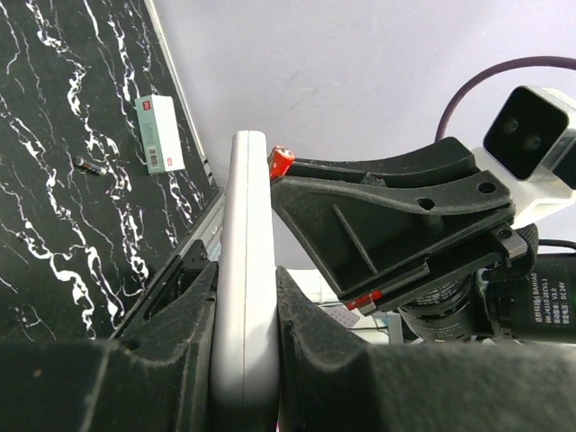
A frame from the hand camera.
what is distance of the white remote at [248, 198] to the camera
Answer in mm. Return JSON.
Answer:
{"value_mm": 137}
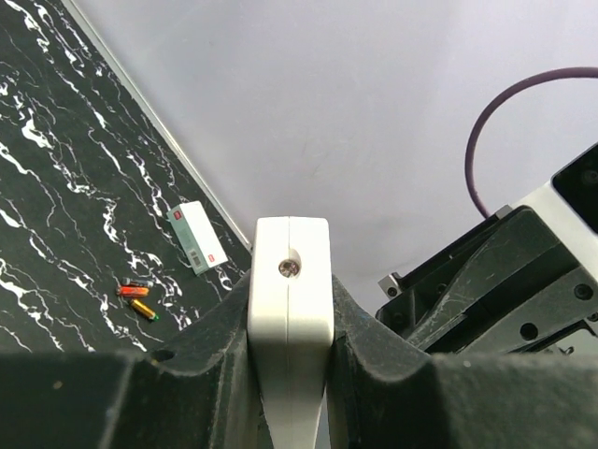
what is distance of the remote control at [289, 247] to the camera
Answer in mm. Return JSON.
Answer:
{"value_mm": 100}
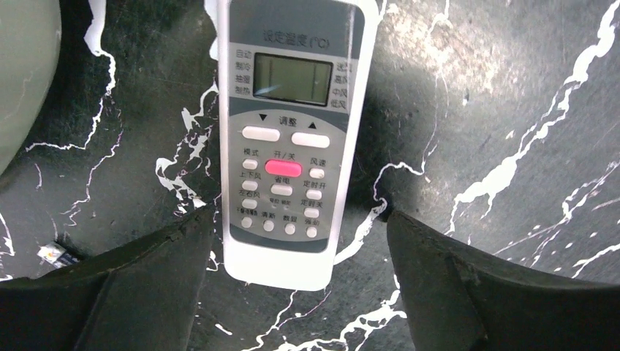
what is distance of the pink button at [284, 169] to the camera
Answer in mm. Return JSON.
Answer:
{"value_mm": 125}
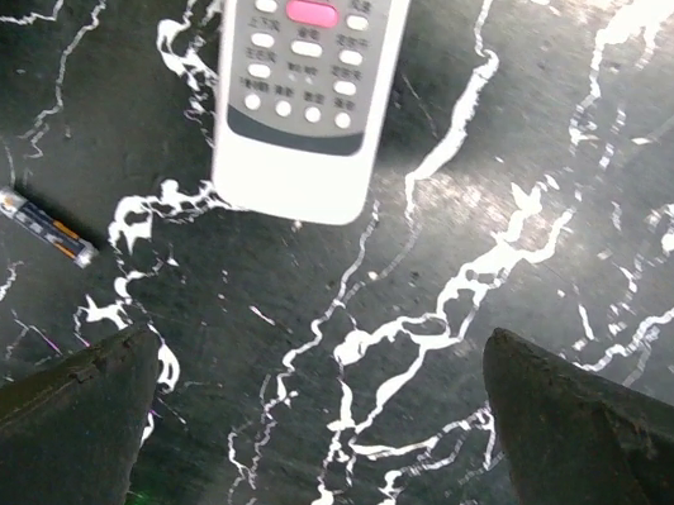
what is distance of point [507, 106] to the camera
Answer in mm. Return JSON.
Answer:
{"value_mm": 186}
